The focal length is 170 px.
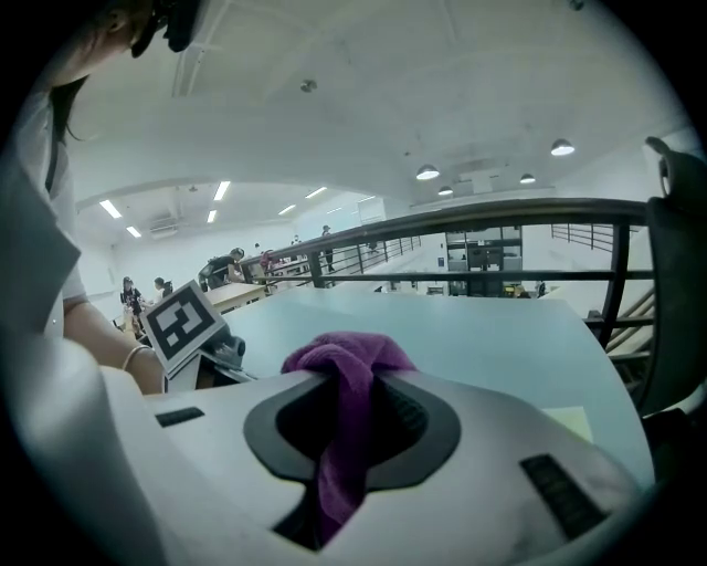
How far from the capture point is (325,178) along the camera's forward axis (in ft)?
10.259

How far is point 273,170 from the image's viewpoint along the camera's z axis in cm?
232.4

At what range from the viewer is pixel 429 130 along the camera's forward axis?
2.828 meters

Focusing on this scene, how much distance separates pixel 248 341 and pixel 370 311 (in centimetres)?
37.5

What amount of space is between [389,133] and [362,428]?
13.512 ft

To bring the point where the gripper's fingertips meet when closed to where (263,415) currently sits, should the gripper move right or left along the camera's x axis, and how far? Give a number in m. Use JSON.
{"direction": "left", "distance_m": 0.027}

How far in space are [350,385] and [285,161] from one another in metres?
3.246

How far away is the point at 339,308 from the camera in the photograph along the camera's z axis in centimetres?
55.2

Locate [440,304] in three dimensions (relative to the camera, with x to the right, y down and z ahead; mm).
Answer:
(240, 73, 440)

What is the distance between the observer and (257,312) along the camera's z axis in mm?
649

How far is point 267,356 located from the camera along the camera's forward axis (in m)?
0.339

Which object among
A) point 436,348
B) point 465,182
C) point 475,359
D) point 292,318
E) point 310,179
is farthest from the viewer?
point 465,182

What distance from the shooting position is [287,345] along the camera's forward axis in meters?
0.381

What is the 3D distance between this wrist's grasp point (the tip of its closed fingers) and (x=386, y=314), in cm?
36.7

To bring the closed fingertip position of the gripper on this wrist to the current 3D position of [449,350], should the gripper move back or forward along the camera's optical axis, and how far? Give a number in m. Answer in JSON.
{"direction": "forward", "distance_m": 0.163}

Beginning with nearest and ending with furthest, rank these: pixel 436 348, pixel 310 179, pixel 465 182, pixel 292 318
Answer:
pixel 436 348
pixel 292 318
pixel 310 179
pixel 465 182

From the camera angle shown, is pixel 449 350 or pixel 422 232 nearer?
pixel 449 350

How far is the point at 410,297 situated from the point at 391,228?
27.1 centimetres

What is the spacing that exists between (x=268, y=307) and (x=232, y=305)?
27.19 inches

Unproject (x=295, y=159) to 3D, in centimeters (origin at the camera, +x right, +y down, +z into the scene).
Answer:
(-103.5, -204.9, 241.4)

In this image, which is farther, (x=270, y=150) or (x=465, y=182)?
(x=465, y=182)

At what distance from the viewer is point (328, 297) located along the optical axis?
683mm

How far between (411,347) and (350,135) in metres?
3.558

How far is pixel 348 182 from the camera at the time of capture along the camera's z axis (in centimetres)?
357.5

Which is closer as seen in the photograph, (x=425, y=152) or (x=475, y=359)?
(x=475, y=359)

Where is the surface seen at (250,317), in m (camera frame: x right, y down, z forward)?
(-0.429, 0.159, 0.603)

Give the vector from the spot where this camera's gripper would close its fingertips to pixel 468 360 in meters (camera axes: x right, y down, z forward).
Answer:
(0.197, 0.085, 0.125)
